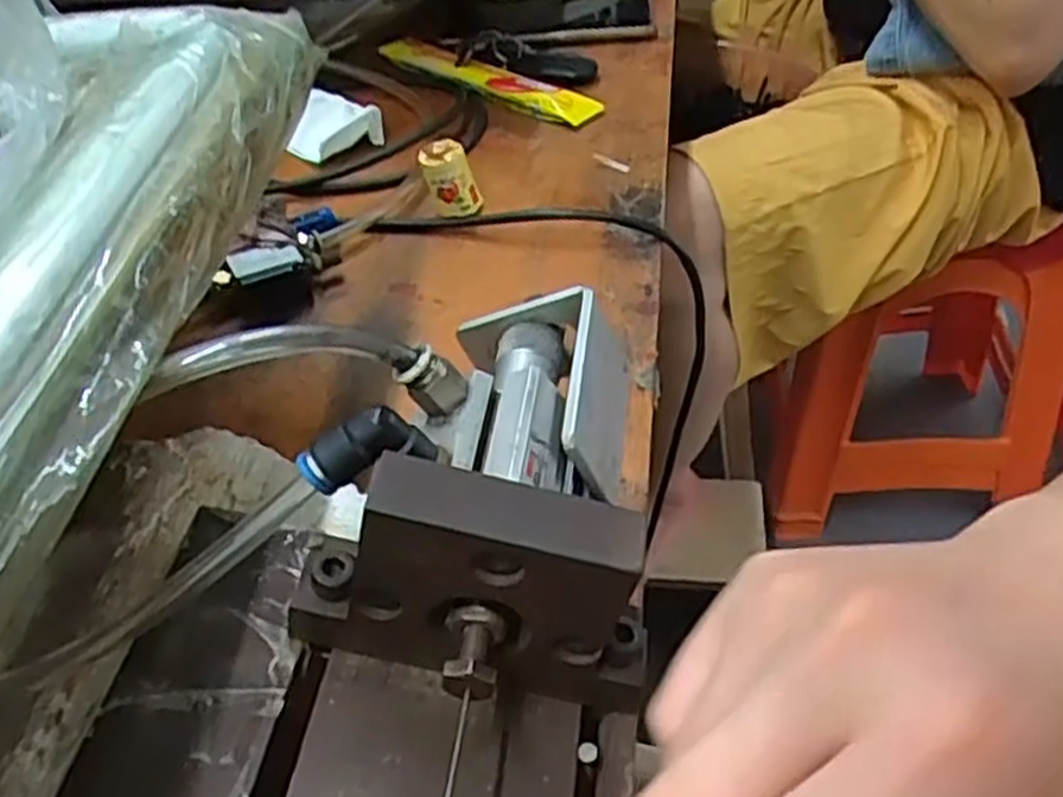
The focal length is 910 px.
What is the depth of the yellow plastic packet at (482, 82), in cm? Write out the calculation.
Opposite edges: (380, 47), (597, 117)
True size ≈ 16.4 cm
Apparent size = √((597 - 380)² + (117 - 47)²) = 228 px
Depth = focal length · true size / apparent size = 910 · 16.4 / 228 = 65.5 cm
